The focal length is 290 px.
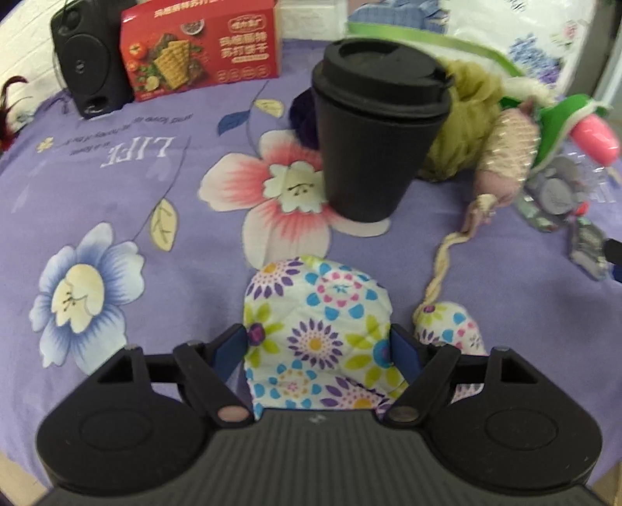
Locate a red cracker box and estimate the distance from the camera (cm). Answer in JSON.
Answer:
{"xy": [200, 48], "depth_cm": 29.4}

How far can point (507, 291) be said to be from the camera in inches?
7.50

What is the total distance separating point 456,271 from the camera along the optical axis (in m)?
0.202

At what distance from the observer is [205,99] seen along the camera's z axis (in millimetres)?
322

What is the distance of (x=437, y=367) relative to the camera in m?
0.081

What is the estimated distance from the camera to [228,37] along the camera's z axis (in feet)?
0.944

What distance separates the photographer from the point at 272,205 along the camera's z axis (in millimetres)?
224

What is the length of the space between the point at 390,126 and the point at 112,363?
158 millimetres

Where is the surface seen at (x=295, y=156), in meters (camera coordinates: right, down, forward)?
(-0.023, -0.095, 0.258)

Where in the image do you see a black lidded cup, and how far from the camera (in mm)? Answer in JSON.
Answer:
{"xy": [373, 129], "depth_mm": 139}

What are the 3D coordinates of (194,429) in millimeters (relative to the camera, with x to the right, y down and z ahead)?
(-27, 37, 51)

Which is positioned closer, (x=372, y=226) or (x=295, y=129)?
(x=372, y=226)

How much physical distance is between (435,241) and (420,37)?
0.381 m

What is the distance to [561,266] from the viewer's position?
0.205 metres

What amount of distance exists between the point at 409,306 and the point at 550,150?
18.3cm

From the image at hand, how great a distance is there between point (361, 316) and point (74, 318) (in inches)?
8.39

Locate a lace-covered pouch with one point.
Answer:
(505, 155)

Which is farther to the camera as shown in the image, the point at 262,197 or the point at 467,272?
the point at 262,197

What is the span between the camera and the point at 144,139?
0.276 metres

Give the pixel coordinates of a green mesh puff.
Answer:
[466, 116]

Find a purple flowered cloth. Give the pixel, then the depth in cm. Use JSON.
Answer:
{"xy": [116, 187], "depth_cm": 23.6}

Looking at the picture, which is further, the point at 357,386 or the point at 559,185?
the point at 559,185
